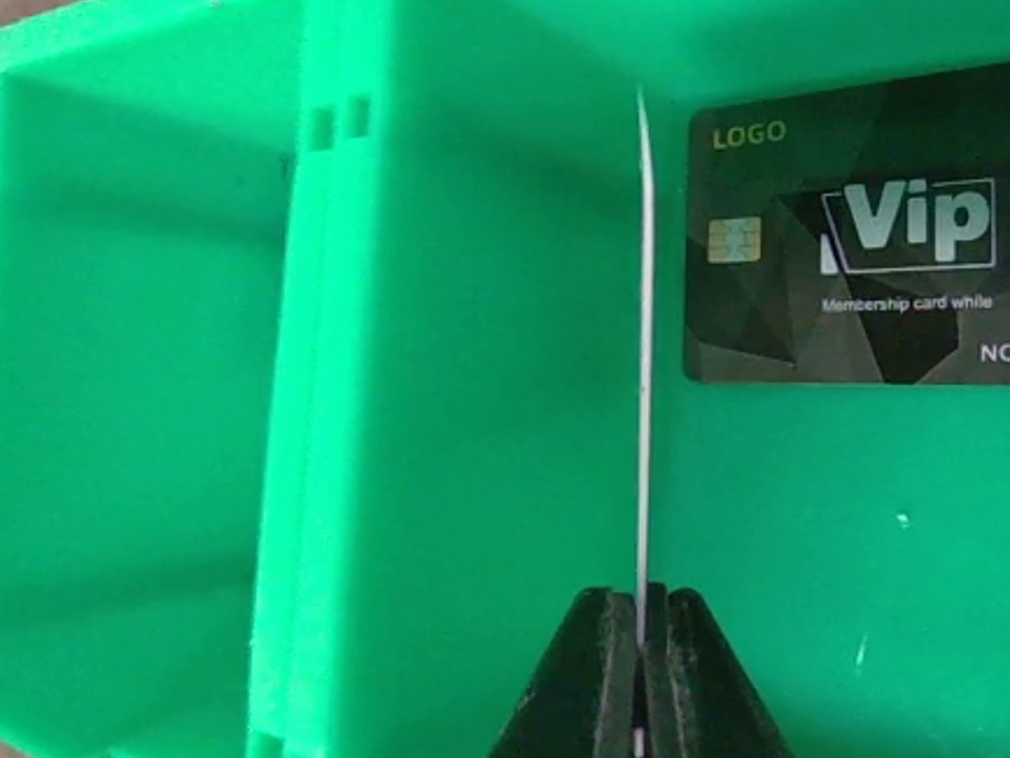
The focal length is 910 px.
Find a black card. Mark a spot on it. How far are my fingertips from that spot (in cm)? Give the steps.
Where the fingertips would meet: at (640, 643), depth ≈ 9.5 cm
Black card: at (964, 227), depth ≈ 15.2 cm
Ahead = object depth - fingertip depth = 15.2 - 9.5 = 5.7 cm
Right of the fingertips ≈ 5.5 cm
Down from the fingertips ≈ -4.9 cm
Total distance = √(ahead² + right² + down²) = √(5.7² + 5.5² + (-4.9)²) = 9.3 cm
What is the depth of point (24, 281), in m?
0.197
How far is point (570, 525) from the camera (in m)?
0.159
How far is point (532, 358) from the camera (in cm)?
15.0
